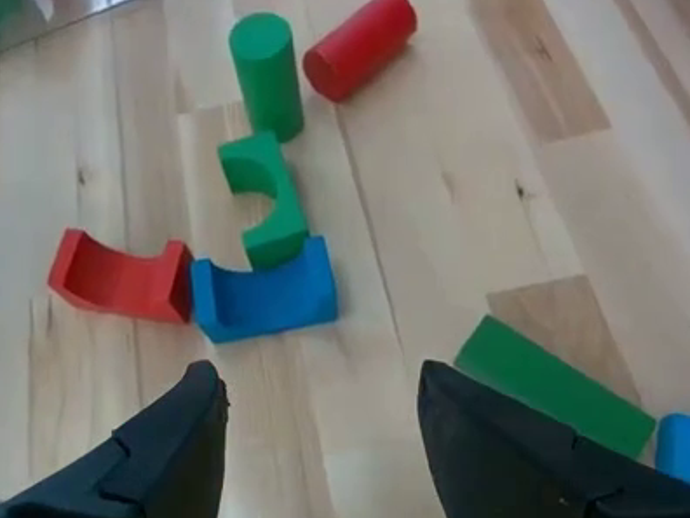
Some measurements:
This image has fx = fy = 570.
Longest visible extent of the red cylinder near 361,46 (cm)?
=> approximately 6.8 cm
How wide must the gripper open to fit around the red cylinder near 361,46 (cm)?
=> approximately 3.2 cm
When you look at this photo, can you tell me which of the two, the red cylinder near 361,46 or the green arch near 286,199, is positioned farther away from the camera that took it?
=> the red cylinder
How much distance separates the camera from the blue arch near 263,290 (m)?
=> approximately 0.261 m
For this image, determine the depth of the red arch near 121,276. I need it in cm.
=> approximately 27.5 cm
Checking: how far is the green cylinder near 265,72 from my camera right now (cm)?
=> approximately 26.1 cm
